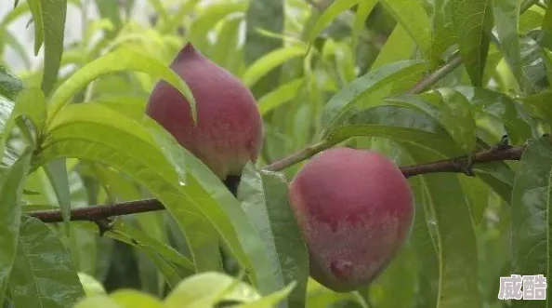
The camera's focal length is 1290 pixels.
Depth of the peach @ (x=350, y=215) from the viewer? Use cm. A rough figure will do.
60
Depth of the spot at (x=204, y=94) from the viewer? Use cm. A rough figure will do.
61
Depth of the green leaf @ (x=164, y=183) from the viewer? Use cm. A rough figure will do.
59
